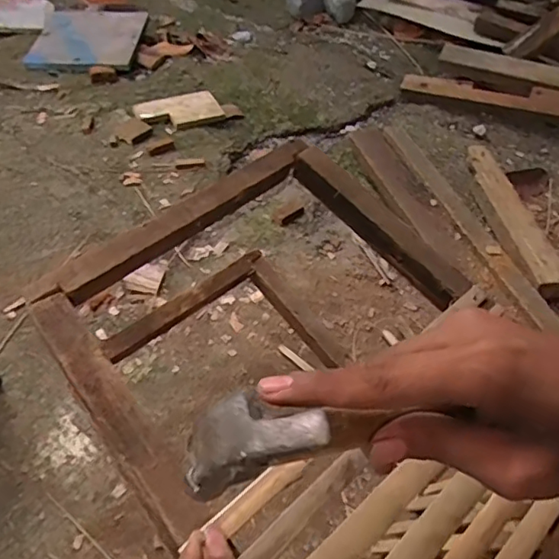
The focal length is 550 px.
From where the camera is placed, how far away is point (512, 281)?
0.80 metres

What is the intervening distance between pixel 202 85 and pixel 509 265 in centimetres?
78.7

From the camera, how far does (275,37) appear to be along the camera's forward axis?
4.432 feet

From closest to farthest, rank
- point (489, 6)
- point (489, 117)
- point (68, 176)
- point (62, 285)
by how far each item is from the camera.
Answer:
point (62, 285) → point (68, 176) → point (489, 117) → point (489, 6)

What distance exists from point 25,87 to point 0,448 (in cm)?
84.1

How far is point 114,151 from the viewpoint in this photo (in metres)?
1.08

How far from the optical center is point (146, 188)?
100.8cm

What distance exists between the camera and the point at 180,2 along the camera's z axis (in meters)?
1.48

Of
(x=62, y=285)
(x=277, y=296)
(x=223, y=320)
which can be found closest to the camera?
(x=62, y=285)

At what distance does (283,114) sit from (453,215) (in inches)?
18.78

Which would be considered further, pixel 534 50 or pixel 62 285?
pixel 534 50

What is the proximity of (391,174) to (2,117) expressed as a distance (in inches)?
31.66

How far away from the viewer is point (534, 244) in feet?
2.82

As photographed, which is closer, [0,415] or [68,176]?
[0,415]

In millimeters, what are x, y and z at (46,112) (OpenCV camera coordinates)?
(-487, -350, 1158)

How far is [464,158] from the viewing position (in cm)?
105.2

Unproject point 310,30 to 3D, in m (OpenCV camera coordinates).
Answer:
(0.081, -0.648, 1.385)

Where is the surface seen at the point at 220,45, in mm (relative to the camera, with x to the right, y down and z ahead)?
(-149, -585, 1346)

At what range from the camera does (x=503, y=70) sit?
1170 millimetres

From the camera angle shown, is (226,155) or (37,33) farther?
(37,33)

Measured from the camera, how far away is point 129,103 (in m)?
1.18

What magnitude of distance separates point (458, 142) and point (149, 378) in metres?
0.75

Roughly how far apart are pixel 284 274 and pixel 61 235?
38.1cm
